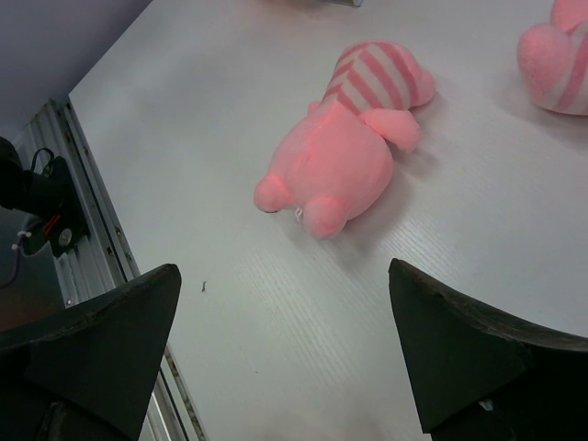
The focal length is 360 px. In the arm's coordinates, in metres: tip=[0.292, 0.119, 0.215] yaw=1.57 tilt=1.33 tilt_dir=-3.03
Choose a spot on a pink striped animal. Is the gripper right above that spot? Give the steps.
Pink striped animal: at (332, 165)
Spot straight below the gripper: (385, 330)
Error right in the image ≈ -0.015 m
Error up in the image ≈ 0.125 m
Image right, in the arm's axes = (cos(yaw), sin(yaw)) = (cos(1.57), sin(1.57)) = (0.001, 1.000)
Image up, in the arm's axes = (-sin(yaw), cos(yaw)) = (-1.000, 0.001)
Move = error right · image right + error up · image up = -0.015 · (0.001, 1.000) + 0.125 · (-1.000, 0.001) = (-0.125, -0.015) m
Goal = tip + move = (0.292, 0.119) + (-0.125, -0.015) = (0.167, 0.104) m
Length of the move = √((-0.125)² + (-0.015)²) = 0.126 m
Lined up (within 0.02 m)? 0.126 ≥ 0.02, so no
